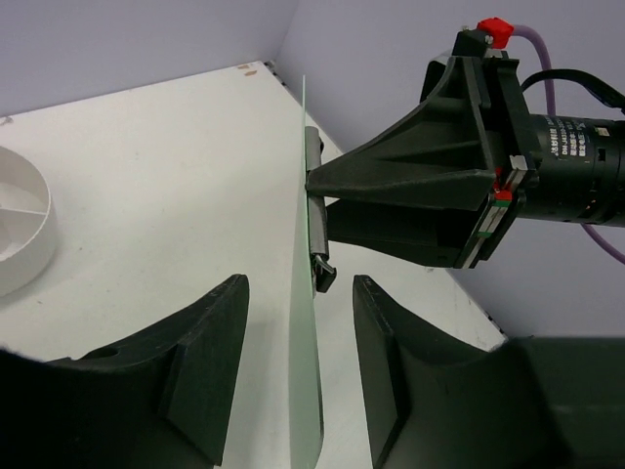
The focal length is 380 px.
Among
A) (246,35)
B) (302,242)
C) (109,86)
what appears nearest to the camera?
(302,242)

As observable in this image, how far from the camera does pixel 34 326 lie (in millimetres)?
393

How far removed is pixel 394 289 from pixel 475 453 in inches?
22.76

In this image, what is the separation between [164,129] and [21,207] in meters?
0.244

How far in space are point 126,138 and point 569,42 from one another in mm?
600

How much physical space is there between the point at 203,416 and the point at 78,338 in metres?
0.390

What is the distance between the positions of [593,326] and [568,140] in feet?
1.800

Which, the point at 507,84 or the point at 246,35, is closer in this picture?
the point at 507,84

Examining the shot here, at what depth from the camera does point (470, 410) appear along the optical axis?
46mm

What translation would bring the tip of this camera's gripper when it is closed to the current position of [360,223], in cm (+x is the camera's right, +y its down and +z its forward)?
(2.9, -2.5, 4.9)

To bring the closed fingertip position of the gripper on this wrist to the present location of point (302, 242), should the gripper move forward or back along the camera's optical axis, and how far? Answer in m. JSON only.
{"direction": "forward", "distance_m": 0.026}

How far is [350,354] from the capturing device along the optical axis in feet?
1.719

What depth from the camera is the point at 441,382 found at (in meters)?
0.047

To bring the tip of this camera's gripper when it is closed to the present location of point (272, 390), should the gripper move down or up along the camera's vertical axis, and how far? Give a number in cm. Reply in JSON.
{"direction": "down", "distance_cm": 16.6}

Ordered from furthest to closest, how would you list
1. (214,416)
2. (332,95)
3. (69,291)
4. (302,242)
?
1. (332,95)
2. (69,291)
3. (302,242)
4. (214,416)

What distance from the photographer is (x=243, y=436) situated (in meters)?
0.422

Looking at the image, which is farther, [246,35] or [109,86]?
[246,35]

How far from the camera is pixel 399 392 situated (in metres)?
0.068

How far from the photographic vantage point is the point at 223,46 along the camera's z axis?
25.85 inches

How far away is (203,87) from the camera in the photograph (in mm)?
657

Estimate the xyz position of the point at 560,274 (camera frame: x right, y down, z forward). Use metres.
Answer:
(0.384, 0.054, 0.592)

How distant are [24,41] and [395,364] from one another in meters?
0.567

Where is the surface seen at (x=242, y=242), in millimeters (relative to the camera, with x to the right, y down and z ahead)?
(-103, 5, 541)

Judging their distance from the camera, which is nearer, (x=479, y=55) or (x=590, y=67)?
(x=479, y=55)

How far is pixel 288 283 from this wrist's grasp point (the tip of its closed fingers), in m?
0.394

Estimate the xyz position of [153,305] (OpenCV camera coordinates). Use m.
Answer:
(-0.191, 0.078, 0.451)

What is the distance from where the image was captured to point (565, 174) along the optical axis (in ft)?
0.597
